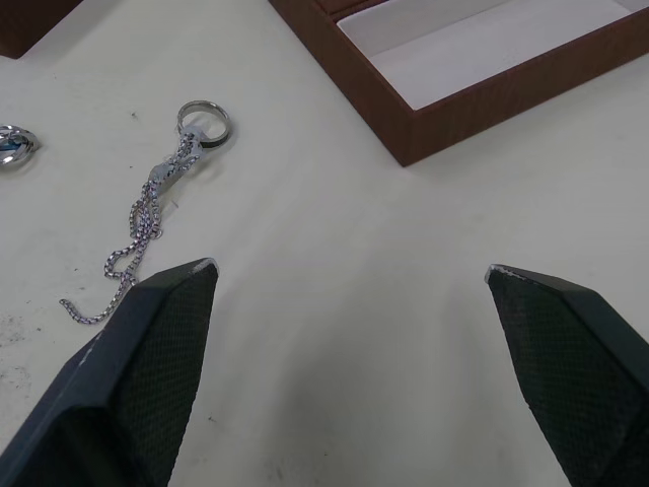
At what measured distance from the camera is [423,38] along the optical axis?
0.629ft

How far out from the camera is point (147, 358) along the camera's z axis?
6.2 centimetres

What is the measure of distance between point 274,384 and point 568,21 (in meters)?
0.22

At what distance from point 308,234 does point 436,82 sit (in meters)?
0.10

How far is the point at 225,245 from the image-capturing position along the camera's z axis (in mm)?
148

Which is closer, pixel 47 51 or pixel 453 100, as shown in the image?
pixel 453 100

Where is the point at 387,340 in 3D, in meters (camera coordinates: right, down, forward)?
(0.020, 0.031, 0.126)

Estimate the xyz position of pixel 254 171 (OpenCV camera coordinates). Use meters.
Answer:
(-0.029, -0.029, 0.164)

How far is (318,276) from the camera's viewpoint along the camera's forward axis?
0.14 meters

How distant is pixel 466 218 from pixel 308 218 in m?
0.06

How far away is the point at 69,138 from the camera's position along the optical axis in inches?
7.00

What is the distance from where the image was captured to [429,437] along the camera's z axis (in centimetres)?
11.0

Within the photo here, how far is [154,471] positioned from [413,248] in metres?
0.10

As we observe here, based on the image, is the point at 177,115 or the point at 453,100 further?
the point at 177,115

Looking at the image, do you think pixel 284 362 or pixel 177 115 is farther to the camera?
pixel 177 115

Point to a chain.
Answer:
[152, 208]

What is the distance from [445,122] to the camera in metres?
0.14

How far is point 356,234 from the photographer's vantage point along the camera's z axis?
0.15m
